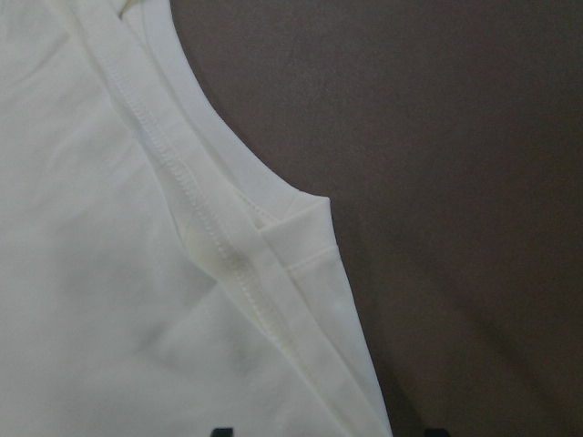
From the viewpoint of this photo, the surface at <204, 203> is 19.5 centimetres away.
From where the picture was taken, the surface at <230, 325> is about 17.6 centimetres away.
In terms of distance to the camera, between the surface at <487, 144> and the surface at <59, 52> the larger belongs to the surface at <59, 52>.
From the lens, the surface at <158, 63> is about 22.3 centimetres away.
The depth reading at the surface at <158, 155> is 20.5 centimetres.
